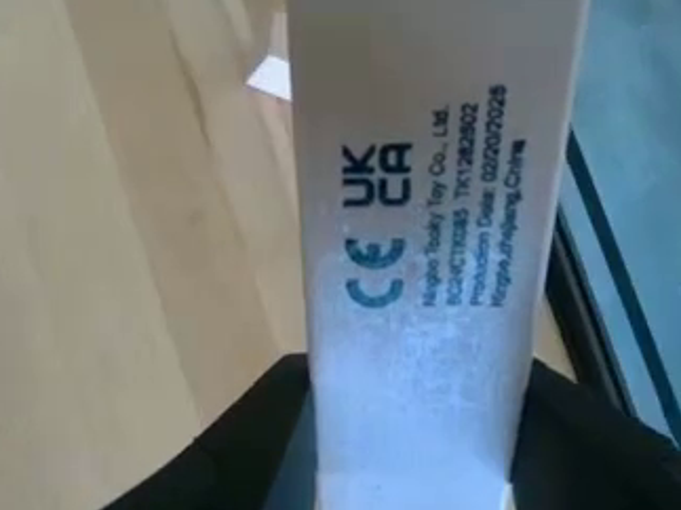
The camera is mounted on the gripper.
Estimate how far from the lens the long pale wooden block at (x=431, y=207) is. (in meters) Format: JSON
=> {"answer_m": 0.079}
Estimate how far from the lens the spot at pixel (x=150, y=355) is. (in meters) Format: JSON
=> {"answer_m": 0.302}
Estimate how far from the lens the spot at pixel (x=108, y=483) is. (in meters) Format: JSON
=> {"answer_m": 0.278}
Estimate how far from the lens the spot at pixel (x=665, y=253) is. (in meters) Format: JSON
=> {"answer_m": 1.982}
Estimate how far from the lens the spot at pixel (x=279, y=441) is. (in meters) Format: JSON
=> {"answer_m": 0.077}
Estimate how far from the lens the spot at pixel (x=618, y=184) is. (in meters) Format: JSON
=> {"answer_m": 1.942}
